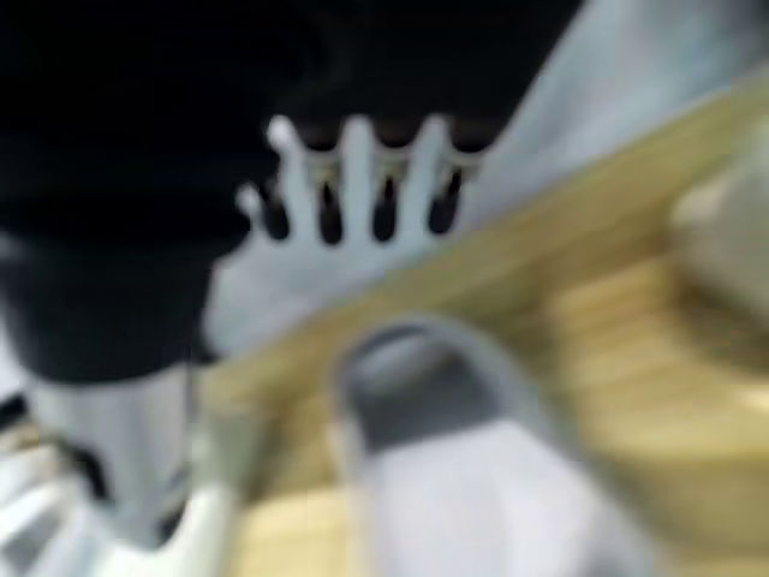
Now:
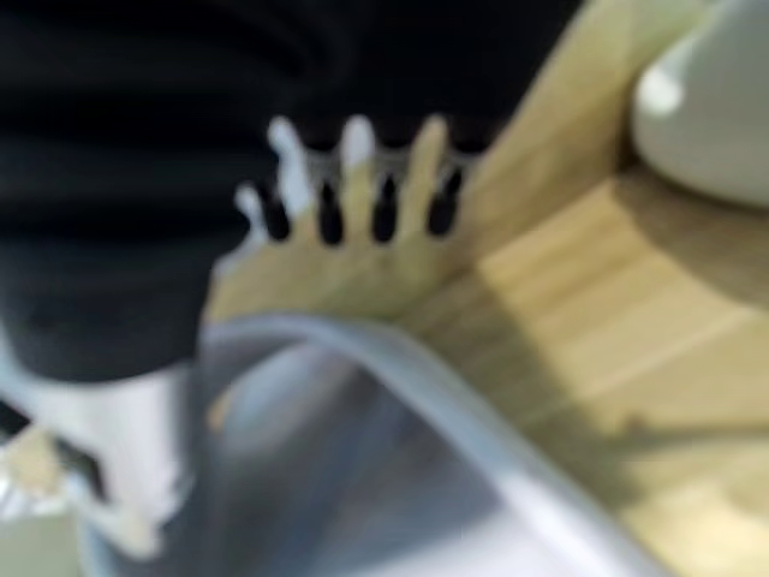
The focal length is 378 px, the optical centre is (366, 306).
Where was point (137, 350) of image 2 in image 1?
on the gripper
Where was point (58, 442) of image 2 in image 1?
on the gripper
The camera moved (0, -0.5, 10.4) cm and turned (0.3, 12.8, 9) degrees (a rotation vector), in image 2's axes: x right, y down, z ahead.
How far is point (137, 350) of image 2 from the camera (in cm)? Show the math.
Same point in image 1: it moves with the camera, so can't triangulate
Estimated depth ≈ 6.6 cm
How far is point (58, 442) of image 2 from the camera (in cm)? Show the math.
Same point in image 1: it moves with the camera, so can't triangulate
Estimated depth ≈ 7.8 cm
